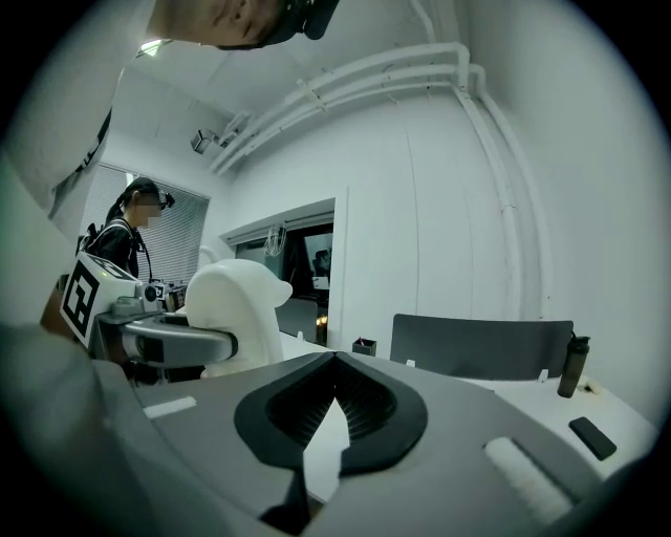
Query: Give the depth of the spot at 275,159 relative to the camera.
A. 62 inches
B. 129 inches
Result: A
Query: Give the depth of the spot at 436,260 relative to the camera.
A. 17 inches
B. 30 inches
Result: B
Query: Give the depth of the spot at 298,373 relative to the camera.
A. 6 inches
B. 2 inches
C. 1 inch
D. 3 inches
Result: D
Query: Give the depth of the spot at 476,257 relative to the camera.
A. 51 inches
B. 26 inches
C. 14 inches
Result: B
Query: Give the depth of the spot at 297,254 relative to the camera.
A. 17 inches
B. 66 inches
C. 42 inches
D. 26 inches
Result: B
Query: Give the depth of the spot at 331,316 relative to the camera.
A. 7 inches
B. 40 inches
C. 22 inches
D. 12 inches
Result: B
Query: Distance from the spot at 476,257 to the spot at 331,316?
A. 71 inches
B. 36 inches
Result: B
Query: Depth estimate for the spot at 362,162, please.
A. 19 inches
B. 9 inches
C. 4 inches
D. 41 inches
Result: D
